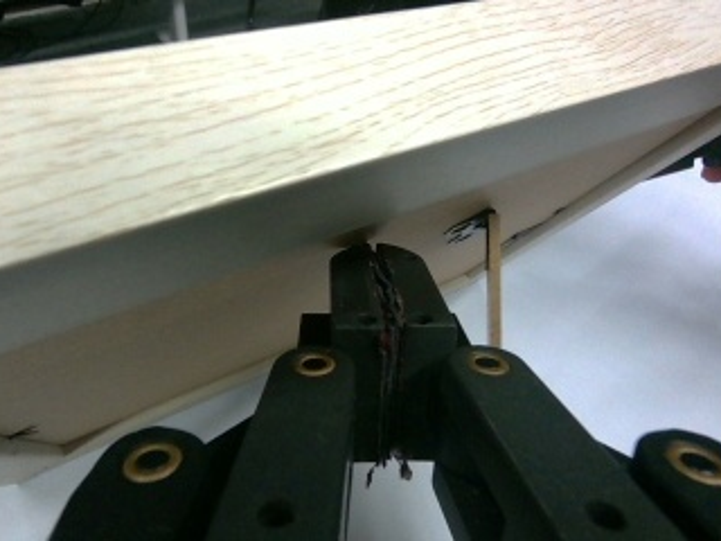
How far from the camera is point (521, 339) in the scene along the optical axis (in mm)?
276

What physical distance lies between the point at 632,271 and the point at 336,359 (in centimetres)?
30.9

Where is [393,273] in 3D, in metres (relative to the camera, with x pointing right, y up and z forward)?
(0.006, -0.001, 0.097)

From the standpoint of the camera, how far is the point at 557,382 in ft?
0.856

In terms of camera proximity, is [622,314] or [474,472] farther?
[622,314]

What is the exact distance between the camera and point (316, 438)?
0.059m

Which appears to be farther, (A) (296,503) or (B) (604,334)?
(B) (604,334)

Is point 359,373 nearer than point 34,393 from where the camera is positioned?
Yes

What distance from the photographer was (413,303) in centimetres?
8.7

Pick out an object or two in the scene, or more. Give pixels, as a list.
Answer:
- thin wooden dowel [496,280]

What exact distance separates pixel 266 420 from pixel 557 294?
0.900 feet

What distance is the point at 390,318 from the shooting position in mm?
85

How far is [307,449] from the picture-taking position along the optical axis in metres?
0.057

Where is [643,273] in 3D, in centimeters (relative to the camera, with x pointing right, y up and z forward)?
(18.1, -0.2, 32.6)

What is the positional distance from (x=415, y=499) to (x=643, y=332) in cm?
17.3

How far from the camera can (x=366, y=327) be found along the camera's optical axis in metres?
0.080

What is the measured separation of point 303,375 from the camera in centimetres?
7.0
